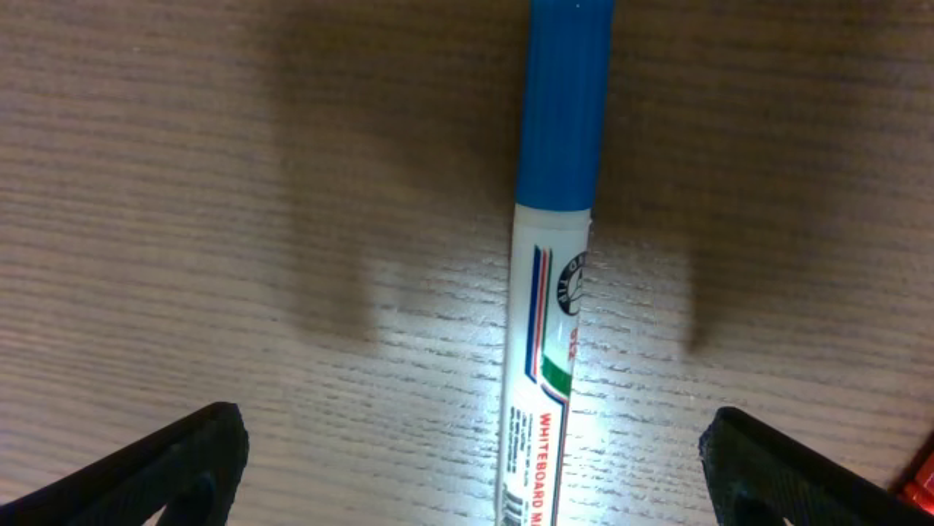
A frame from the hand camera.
[INFO] estimated depth of the blue-capped marker @ column 569, row 43 (millimetres): 79
[INFO] the blue-capped marker @ column 569, row 43 in-plane gripper correction (millimetres): right by 17, up by 71
